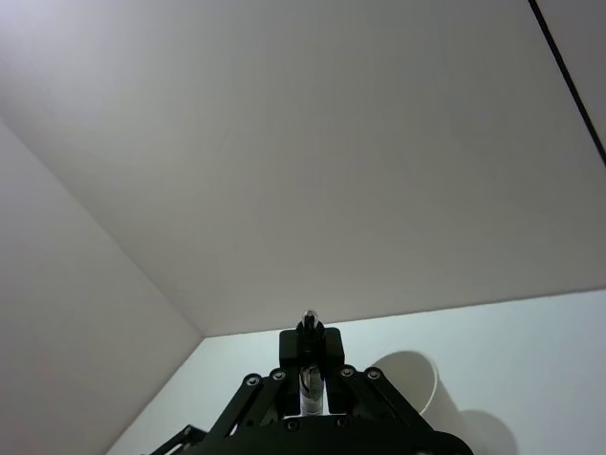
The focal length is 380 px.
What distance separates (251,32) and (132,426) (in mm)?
893

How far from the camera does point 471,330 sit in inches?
18.33

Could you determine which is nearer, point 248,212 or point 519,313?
point 519,313

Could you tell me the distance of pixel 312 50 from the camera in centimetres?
41.5

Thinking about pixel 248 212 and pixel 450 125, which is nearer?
pixel 450 125

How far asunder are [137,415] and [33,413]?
0.207m

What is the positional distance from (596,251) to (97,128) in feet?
2.578

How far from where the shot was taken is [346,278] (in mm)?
628

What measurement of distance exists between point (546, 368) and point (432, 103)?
0.287 metres

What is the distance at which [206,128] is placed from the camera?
56.5 centimetres

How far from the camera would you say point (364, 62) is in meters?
0.396

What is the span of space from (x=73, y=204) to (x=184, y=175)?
0.417 metres

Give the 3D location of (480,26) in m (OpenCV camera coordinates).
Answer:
(0.156, -0.177, 0.329)

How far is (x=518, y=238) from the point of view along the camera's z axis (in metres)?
0.437

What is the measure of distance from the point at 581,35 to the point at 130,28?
0.525 m

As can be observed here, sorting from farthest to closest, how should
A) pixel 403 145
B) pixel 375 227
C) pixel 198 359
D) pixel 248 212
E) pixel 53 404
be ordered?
pixel 198 359
pixel 53 404
pixel 248 212
pixel 375 227
pixel 403 145

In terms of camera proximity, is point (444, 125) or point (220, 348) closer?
point (444, 125)

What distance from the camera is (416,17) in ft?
1.141

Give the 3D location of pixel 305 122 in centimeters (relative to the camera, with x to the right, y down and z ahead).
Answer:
(0.3, -13.3, 47.7)

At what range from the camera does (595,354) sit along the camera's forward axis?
34.7 cm

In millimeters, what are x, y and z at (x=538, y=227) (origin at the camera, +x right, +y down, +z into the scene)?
(262, -1, 417)

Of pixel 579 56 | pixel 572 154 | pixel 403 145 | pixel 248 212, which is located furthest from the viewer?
pixel 248 212

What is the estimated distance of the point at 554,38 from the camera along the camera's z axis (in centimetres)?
31.0
